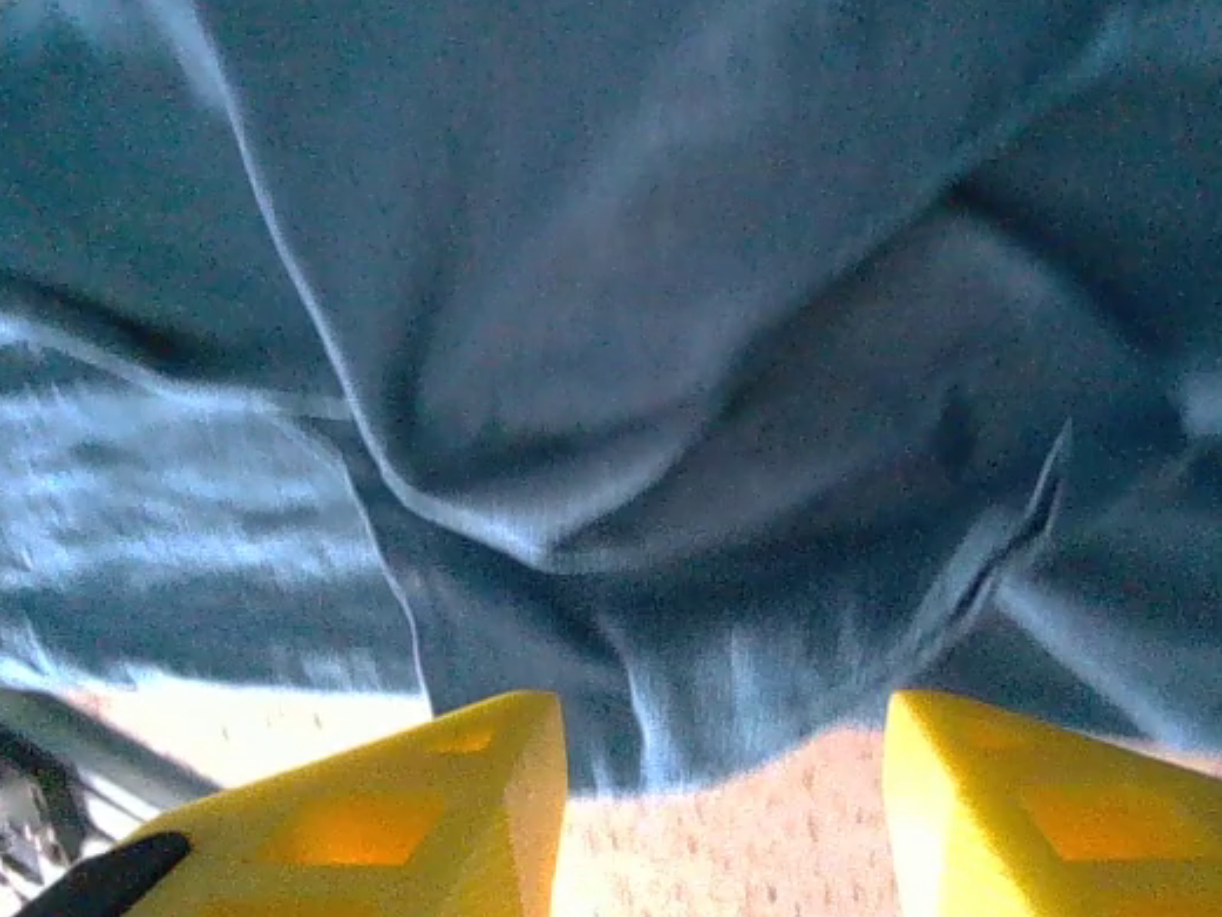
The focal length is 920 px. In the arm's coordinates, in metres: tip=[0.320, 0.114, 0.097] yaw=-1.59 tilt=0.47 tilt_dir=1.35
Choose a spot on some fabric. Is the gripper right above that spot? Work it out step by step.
Fabric: at (953, 331)
Spot straight below the gripper: (923, 444)
Error right in the picture ~ 0.003 m
Error up in the picture ~ 0.020 m
Picture right, in the arm's axes = (cos(yaw), sin(yaw)) = (cos(-1.59), sin(-1.59)) = (-0.019, -1.000)
Picture up, in the arm's axes = (-sin(yaw), cos(yaw)) = (1.000, -0.019)
Move = error right * picture right + error up * picture up = 0.003 * (-0.019, -1.000) + 0.020 * (1.000, -0.019) = (0.020, -0.003) m
Goal = tip + move = (0.320, 0.114) + (0.020, -0.003) = (0.340, 0.111) m
Length of the move = sqrt(0.020**2 + (-0.003)**2) = 0.02022 m
Lined up (within 0.02 m)? 0.02022 >= 0.02, so no
